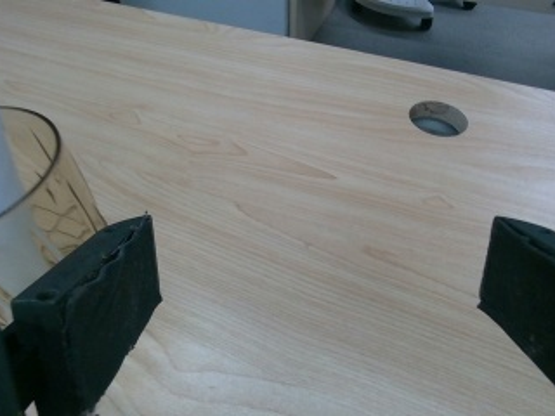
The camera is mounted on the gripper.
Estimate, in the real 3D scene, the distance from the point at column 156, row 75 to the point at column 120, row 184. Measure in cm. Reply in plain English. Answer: That's roughly 14.3 cm.
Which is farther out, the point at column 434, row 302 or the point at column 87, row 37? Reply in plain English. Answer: Probably the point at column 87, row 37.
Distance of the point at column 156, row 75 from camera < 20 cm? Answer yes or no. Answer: No
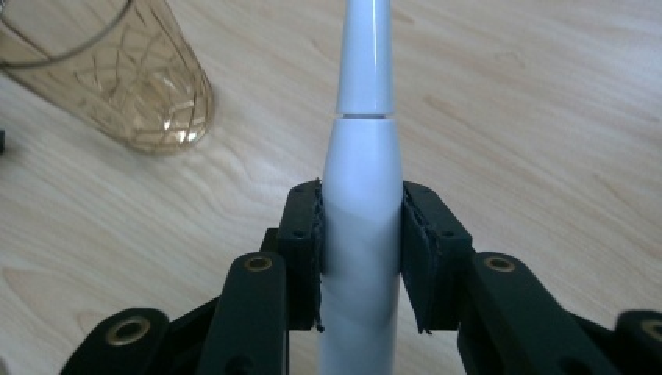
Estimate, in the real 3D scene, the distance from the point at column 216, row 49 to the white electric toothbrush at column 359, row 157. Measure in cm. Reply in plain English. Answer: That's roughly 20.5 cm.
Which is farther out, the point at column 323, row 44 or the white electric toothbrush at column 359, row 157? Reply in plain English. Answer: Probably the point at column 323, row 44.
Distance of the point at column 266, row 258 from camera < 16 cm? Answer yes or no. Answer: Yes
